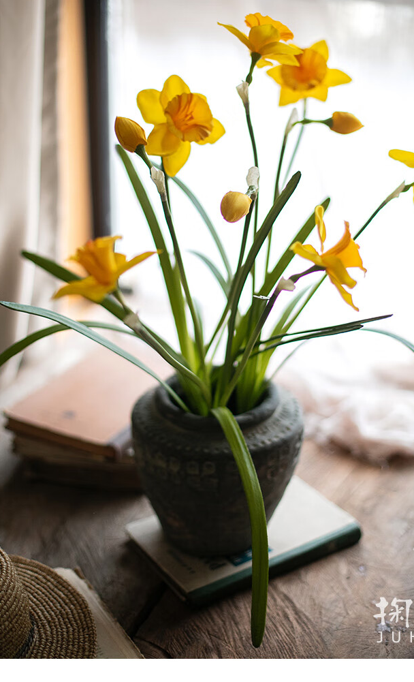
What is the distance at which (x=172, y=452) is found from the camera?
783 millimetres

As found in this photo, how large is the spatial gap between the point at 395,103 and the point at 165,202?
0.82 meters

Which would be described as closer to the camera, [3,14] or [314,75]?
[314,75]

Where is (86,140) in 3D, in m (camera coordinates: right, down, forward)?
(-0.33, -0.56, 1.80)

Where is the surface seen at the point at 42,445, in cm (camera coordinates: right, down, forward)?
(-28, 18, 111)

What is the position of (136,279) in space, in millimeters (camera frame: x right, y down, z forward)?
(-195, -170, 1809)

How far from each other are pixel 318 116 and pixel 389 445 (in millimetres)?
705

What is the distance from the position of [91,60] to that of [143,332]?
4.26 ft

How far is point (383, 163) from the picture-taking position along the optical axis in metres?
1.36

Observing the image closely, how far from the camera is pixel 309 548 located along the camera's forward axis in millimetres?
923

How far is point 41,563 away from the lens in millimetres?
860

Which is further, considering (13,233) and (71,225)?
(71,225)

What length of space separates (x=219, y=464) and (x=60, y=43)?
110 cm

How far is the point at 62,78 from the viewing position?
4.95 ft

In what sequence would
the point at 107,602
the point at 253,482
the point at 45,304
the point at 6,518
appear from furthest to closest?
the point at 45,304, the point at 6,518, the point at 107,602, the point at 253,482

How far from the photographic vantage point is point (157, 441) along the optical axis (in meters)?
0.80

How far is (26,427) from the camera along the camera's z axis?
1.11 m

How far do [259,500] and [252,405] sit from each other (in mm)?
215

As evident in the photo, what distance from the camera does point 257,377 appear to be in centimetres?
86

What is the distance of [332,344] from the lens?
5.04ft

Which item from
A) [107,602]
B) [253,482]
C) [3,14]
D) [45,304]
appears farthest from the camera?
[45,304]

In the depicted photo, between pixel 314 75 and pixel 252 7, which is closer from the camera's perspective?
pixel 314 75

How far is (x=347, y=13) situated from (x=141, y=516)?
3.43ft
